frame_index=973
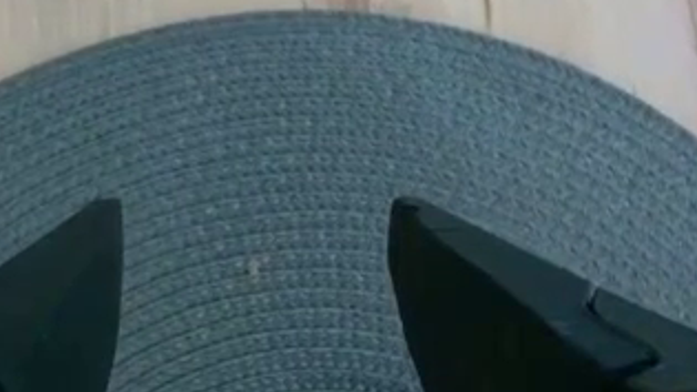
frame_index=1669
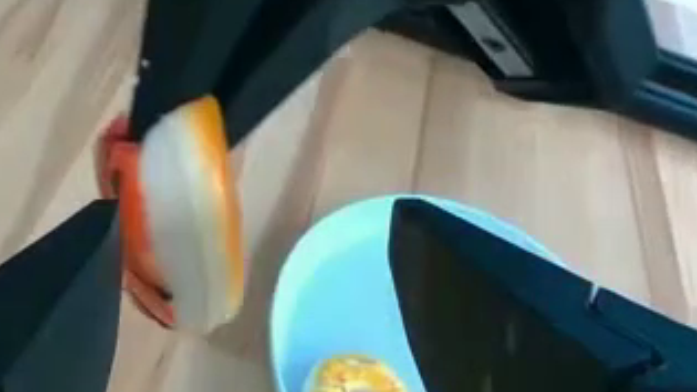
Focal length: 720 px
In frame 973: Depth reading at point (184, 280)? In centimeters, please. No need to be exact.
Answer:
20 centimetres
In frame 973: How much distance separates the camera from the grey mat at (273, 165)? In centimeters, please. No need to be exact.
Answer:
20 centimetres
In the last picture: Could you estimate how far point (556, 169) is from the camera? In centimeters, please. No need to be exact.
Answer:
50 centimetres
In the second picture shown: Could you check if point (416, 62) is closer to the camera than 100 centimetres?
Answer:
Yes
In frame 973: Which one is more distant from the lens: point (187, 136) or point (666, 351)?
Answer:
Point (187, 136)
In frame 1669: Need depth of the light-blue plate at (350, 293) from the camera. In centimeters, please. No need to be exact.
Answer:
38 centimetres
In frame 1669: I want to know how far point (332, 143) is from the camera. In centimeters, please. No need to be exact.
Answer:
45 centimetres
